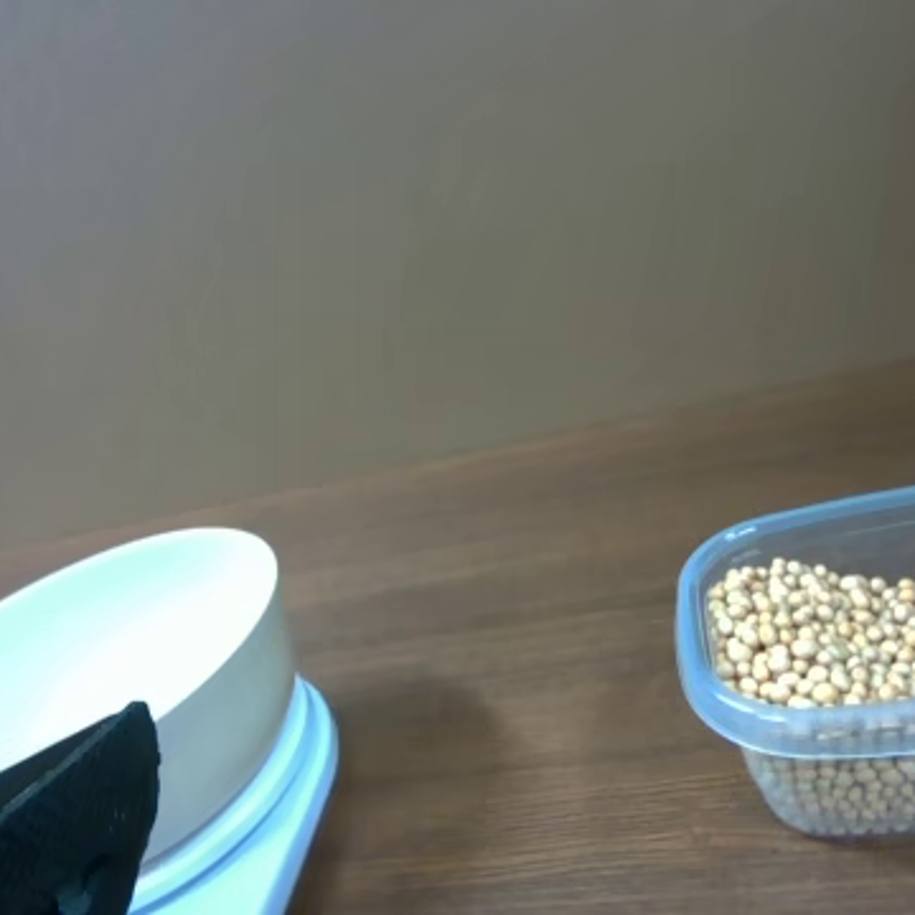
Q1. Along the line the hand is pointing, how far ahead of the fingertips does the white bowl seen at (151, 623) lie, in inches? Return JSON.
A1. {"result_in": 9.9}

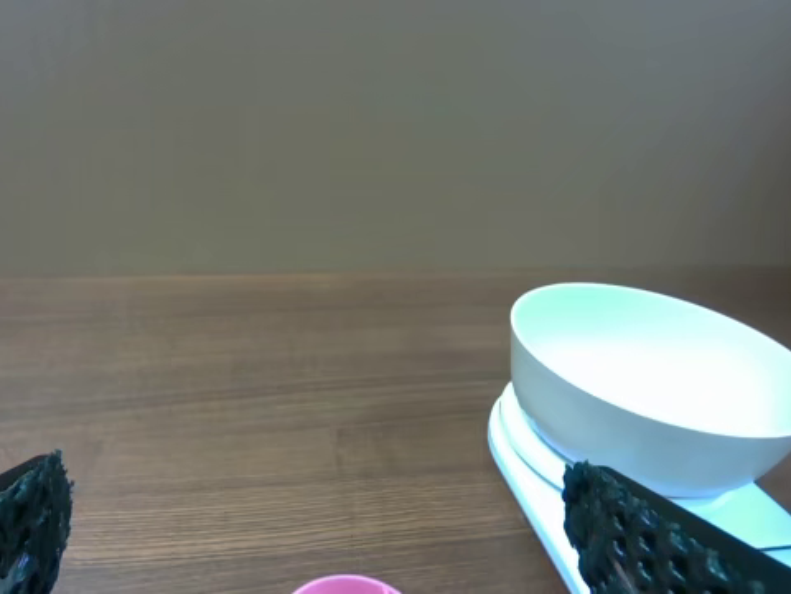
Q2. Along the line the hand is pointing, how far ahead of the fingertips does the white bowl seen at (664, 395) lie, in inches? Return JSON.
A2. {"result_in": 9.0}

